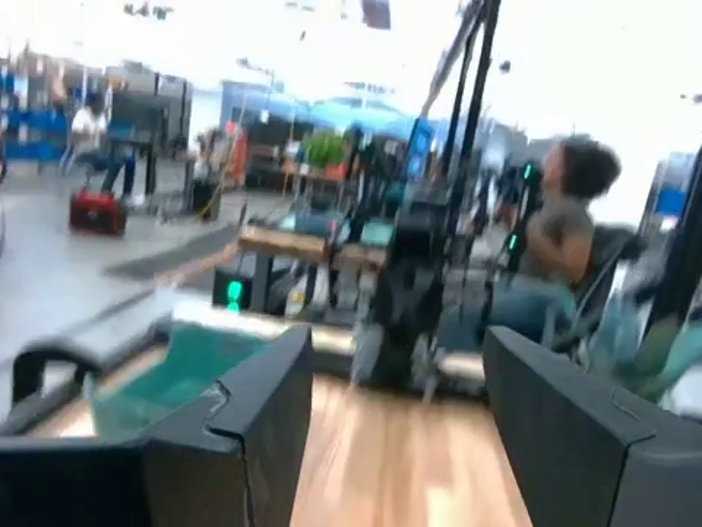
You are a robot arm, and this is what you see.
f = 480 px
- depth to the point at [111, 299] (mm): 3049
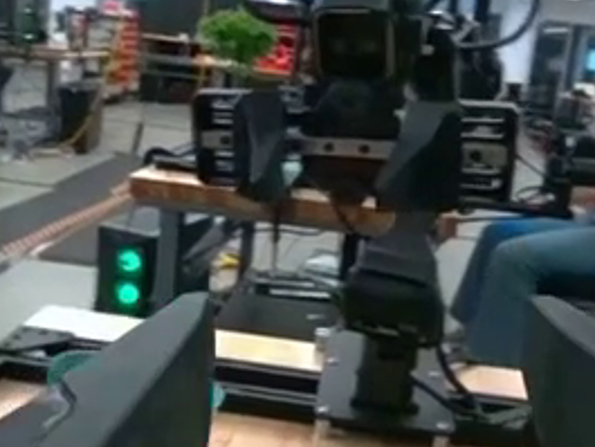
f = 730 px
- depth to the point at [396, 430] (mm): 646
